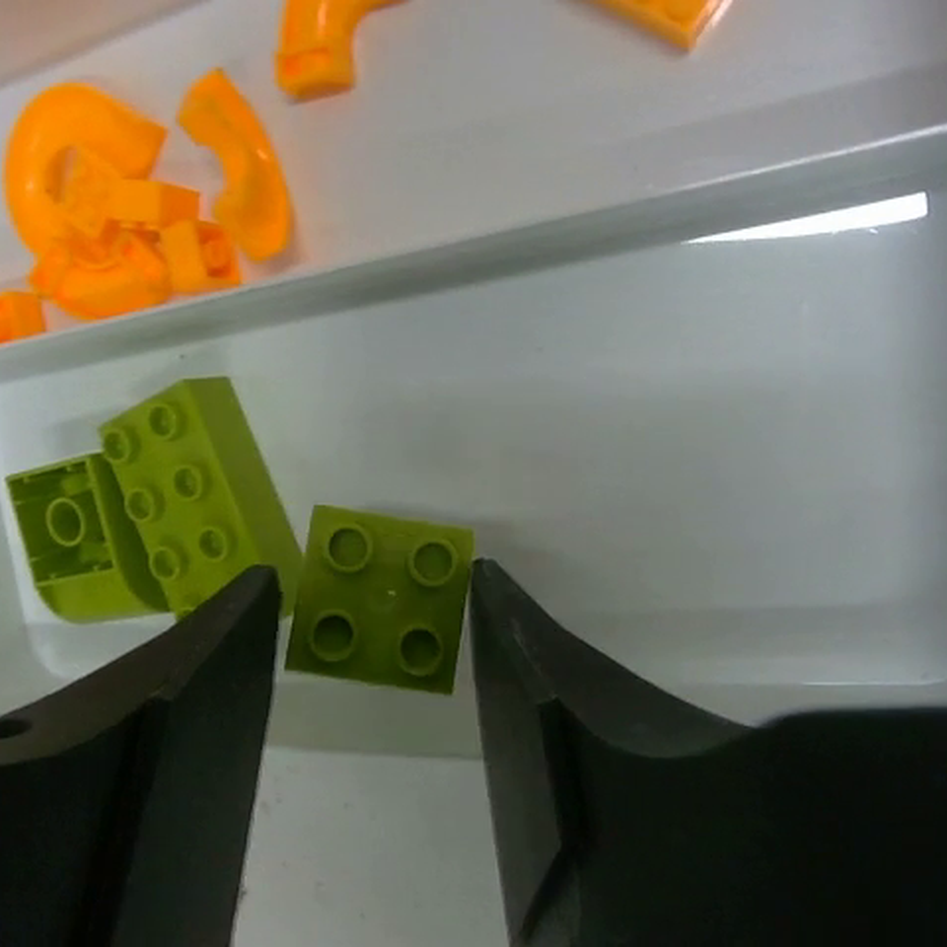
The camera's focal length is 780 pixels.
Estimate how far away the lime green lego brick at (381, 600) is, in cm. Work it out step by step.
Actual size ≈ 3.1 cm
Endpoints: (368, 681), (395, 519)
Apparent size = √((395 − 368)² + (681 − 519)²) = 164 px
Distance = focal length × actual size / apparent size = 780 × 3.1 / 164 = 14.7 cm
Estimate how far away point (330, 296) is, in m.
0.18
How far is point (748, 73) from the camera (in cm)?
14.8
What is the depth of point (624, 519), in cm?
17.1
